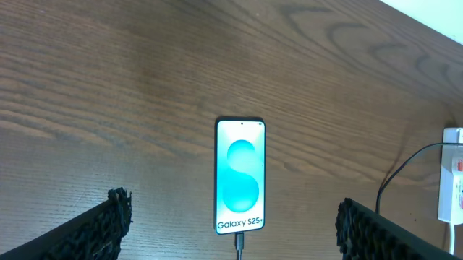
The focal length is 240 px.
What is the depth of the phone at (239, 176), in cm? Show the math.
Real span ≈ 16.1 cm
Endpoints: (239, 231), (240, 117)
Apparent span = sqrt((240 - 239)^2 + (231 - 117)^2) = 114 px
Distance from the camera = focal length * real span / apparent span = 240 * 16.1 / 114 = 33.9 cm
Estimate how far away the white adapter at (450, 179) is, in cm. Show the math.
Real span ≈ 20.4 cm
Endpoints: (450, 128), (450, 223)
Apparent span = 223 - 128 = 95 px
Distance from the camera = focal length * real span / apparent span = 240 * 20.4 / 95 = 51.5 cm
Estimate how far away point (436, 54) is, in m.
0.523
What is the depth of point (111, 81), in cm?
28.1
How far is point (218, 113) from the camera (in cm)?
32.9
